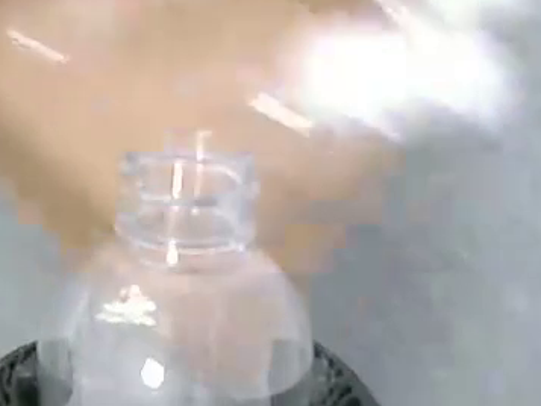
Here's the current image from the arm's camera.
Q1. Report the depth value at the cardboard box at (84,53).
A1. Approx. 0.275 meters.

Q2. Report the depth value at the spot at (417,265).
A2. Approx. 0.309 meters.

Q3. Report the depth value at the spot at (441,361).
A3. Approx. 0.302 meters.

